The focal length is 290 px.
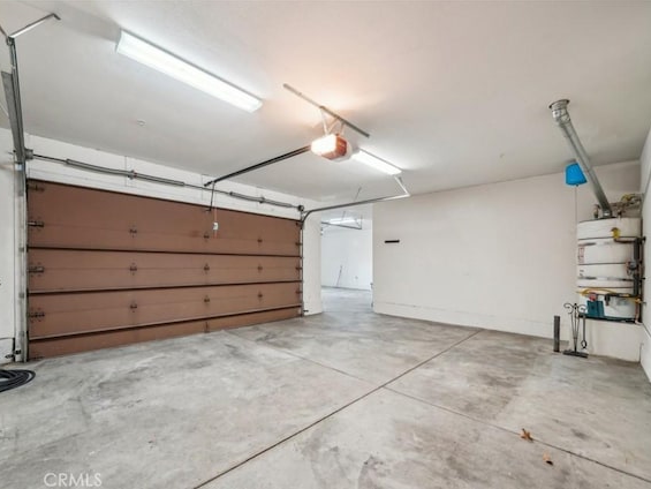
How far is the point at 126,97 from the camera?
268cm

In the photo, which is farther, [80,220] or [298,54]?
[80,220]

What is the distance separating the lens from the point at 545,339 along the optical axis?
4.77 meters

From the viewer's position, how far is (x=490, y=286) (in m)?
5.49

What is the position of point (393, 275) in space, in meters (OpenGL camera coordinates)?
(1.61, -0.72, -6.88)

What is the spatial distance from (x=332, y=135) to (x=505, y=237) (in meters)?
4.16

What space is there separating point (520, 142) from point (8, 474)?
5.40 metres

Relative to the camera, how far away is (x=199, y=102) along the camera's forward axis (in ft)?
9.06

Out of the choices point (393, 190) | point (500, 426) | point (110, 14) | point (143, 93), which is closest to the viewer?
point (110, 14)

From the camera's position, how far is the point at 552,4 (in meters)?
1.70

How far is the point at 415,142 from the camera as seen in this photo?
3.70m

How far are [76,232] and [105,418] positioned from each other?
2.78 m

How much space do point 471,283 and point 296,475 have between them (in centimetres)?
509

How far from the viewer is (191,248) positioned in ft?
16.5

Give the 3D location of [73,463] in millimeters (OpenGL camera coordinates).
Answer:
(-1545, -1335, -1744)

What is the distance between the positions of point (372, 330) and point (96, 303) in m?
4.37

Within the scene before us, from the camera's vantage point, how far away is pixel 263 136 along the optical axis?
3.52 meters

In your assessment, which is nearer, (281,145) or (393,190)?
(281,145)

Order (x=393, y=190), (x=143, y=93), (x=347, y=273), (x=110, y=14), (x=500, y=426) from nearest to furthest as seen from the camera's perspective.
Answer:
(x=110, y=14) < (x=500, y=426) < (x=143, y=93) < (x=393, y=190) < (x=347, y=273)

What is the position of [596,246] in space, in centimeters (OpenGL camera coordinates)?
(360, -2, -390)

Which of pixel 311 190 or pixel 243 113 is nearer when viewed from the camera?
pixel 243 113

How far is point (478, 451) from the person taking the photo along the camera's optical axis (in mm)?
1907

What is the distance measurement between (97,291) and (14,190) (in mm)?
1534
